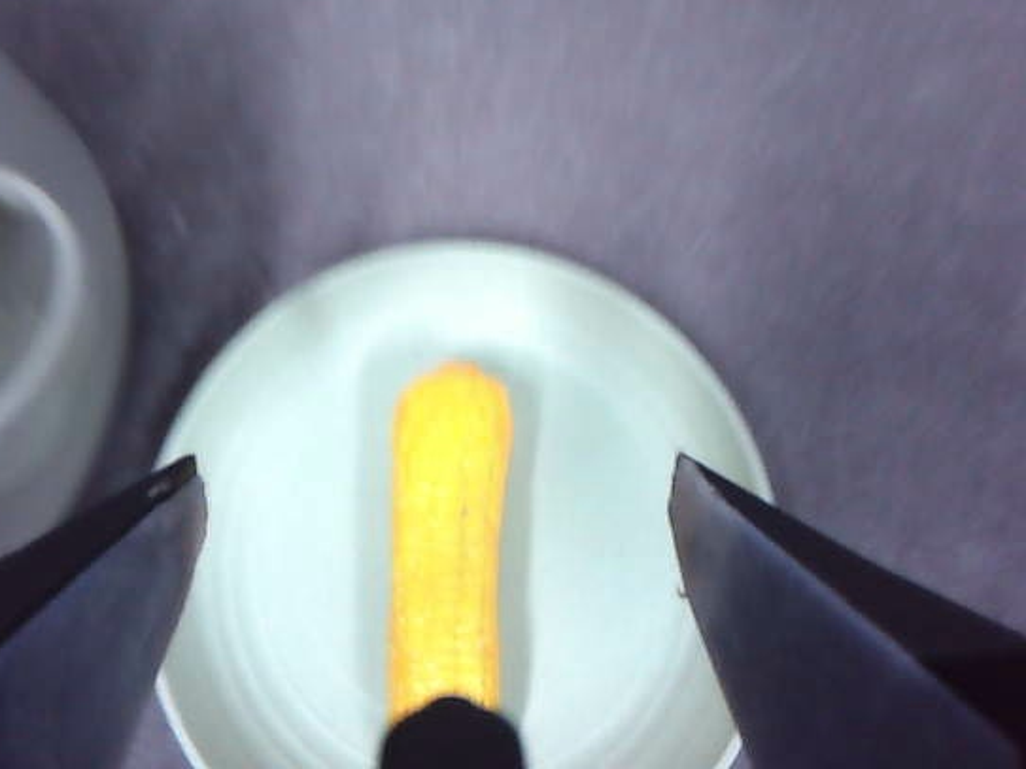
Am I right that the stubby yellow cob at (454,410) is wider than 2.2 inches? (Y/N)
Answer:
N
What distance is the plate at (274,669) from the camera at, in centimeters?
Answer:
Estimated at 27.9 centimeters.
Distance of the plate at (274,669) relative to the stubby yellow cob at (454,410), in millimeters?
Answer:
I get 104 millimeters.
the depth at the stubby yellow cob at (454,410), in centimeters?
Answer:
Looks like 26.6 centimeters.
